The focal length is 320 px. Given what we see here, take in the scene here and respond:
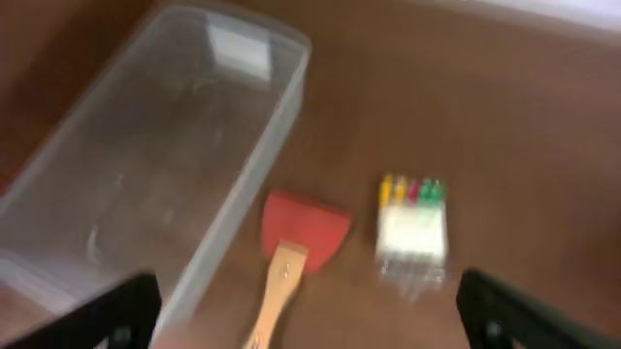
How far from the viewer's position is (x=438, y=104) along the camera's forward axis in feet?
1.378

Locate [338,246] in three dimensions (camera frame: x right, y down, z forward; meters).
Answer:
(0.029, 0.077, 0.341)

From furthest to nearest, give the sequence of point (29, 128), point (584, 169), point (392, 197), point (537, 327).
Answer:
point (29, 128) > point (584, 169) > point (392, 197) > point (537, 327)

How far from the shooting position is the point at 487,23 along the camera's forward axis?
0.472 meters

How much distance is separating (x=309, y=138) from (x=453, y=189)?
0.187 metres

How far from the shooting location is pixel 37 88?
17.23 inches

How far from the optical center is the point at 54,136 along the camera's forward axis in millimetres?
409

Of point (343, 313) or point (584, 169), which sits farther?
point (584, 169)

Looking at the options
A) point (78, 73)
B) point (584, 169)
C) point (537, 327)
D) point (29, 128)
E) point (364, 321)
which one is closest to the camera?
point (537, 327)

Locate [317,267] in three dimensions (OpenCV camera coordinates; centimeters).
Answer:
(0.6, 9.7, 33.2)

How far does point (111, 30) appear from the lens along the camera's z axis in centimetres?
47.7

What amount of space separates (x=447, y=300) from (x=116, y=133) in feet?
1.466

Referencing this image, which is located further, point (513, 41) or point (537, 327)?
point (513, 41)

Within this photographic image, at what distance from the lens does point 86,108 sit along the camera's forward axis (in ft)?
1.392

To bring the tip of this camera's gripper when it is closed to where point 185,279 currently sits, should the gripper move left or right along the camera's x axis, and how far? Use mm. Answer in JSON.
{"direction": "left", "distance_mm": 129}

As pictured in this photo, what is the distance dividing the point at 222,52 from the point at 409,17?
286 mm

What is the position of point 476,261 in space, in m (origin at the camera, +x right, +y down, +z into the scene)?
(0.182, 0.095, 0.344)

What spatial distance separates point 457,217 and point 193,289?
305 mm

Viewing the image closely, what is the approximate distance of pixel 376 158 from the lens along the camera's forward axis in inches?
15.40

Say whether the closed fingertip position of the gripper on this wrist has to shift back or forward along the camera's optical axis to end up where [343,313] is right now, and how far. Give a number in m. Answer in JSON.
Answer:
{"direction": "forward", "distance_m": 0.232}

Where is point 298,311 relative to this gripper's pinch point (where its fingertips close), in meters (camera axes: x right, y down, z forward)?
(-0.013, 0.109, 0.233)

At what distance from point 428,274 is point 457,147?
0.171m

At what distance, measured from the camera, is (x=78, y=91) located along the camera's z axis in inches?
17.12

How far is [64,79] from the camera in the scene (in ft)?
1.455

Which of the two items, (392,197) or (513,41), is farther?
(513,41)

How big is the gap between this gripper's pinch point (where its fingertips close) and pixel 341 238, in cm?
25.3

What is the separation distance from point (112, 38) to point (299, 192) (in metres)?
0.378
